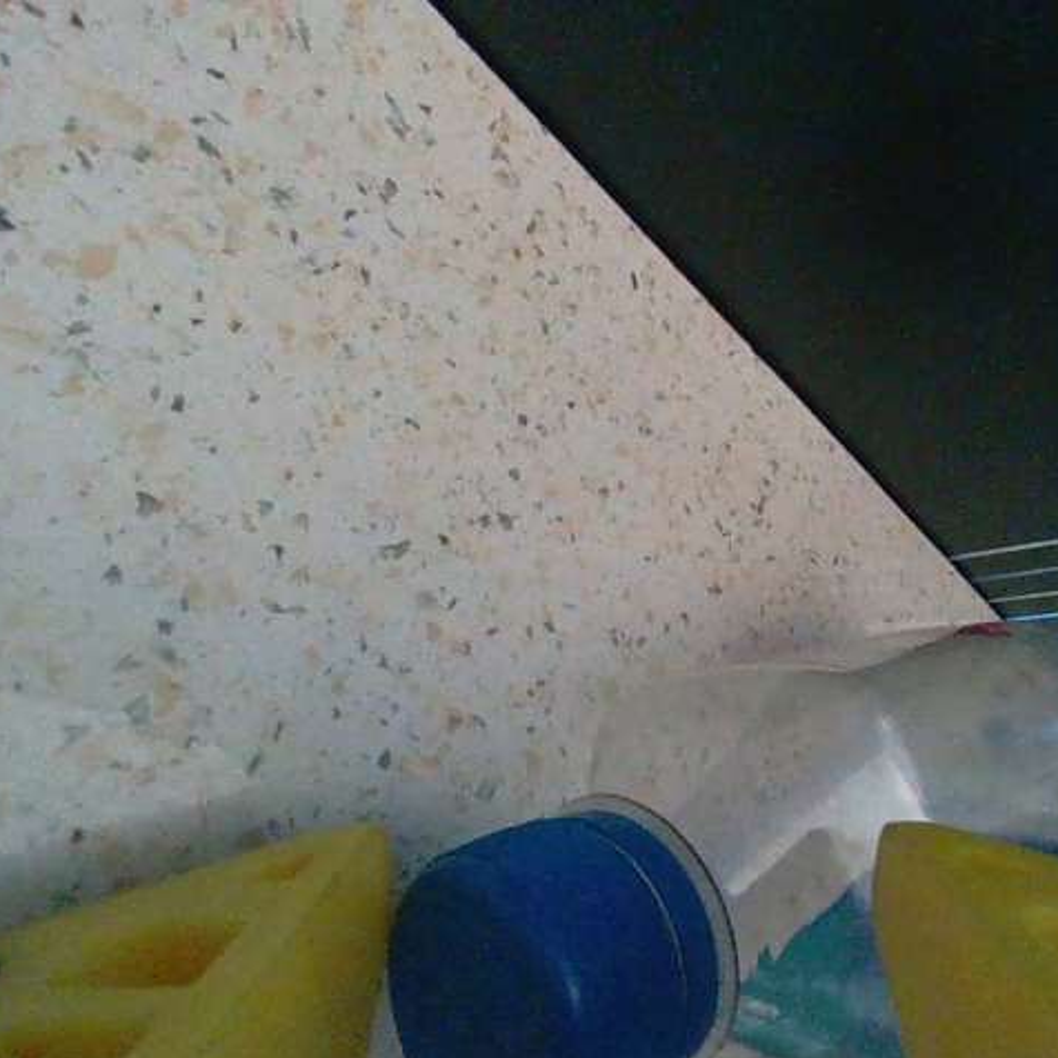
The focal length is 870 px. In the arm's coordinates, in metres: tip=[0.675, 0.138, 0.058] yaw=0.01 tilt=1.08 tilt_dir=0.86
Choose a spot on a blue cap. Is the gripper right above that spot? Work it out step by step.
Blue cap: at (563, 943)
Going straight down, the gripper lands at: (632, 865)
Gap right in the picture: about -0.015 m
Gap up in the picture: about -0.006 m
Picture right, in the arm's axes = (cos(yaw), sin(yaw)) = (cos(0.01), sin(0.01)) = (1.000, 0.010)
Picture up, in the arm's axes = (-sin(yaw), cos(yaw)) = (-0.010, 1.000)
Move = gap right * picture right + gap up * picture up = -0.015 * (1.000, 0.010) + (-0.006) * (-0.010, 1.000) = (-0.015, -0.006) m
New position = tip + move = (0.675, 0.138) + (-0.015, -0.006) = (0.660, 0.132) m
Distance to move = sqrt((-0.015)^2 + (-0.006)^2) = 0.016 m
Lined up (within 0.02 m)? 0.016 < 0.02, so yes
